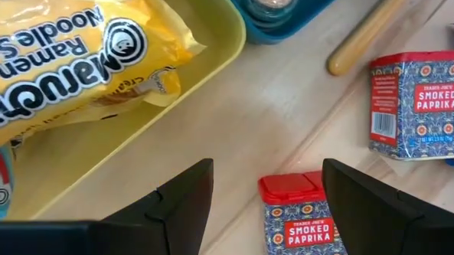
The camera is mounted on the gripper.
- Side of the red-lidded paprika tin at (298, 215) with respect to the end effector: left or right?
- right
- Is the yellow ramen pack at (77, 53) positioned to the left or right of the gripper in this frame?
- left
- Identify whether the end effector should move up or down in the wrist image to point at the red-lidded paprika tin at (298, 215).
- down
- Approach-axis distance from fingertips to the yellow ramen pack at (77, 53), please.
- 26 millimeters
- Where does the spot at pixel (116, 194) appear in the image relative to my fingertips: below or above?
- below
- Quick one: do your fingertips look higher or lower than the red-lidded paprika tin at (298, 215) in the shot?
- higher
